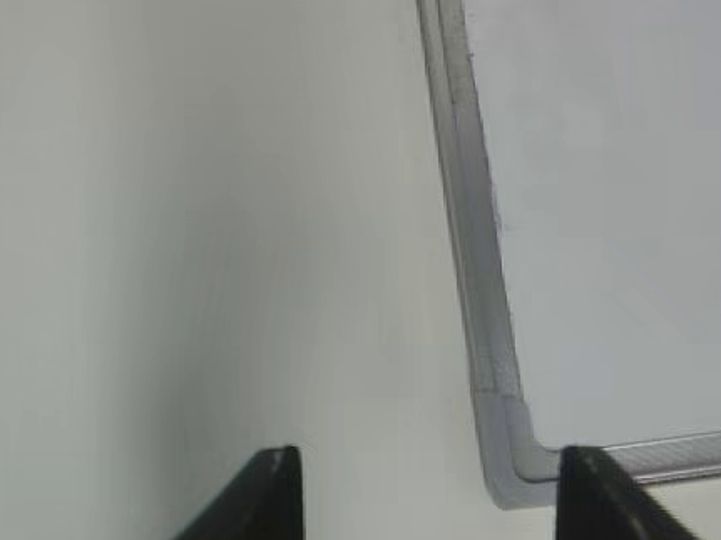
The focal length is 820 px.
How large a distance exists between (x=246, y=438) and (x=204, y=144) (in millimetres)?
131

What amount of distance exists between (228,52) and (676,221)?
0.213m

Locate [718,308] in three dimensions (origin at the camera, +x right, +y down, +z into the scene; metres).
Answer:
(0.151, 0.016, 0.342)

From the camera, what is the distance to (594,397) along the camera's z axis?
33.7 cm

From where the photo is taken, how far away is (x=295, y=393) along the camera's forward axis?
347 millimetres

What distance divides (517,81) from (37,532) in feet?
0.915

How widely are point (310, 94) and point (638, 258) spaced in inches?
6.36

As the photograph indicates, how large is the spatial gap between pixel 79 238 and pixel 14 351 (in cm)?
5.5

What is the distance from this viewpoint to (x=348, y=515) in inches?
13.18

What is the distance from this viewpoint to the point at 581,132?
0.361m

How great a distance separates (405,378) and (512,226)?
0.081 metres

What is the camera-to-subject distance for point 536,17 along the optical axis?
1.223 feet

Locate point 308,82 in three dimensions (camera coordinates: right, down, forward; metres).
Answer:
(-0.023, -0.084, 0.375)

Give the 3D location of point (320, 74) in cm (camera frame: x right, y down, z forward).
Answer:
(-1.8, -8.8, 37.5)

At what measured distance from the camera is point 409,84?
372 mm

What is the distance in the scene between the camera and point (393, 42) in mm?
376

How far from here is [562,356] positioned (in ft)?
1.121

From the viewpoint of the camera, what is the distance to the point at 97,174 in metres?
0.372
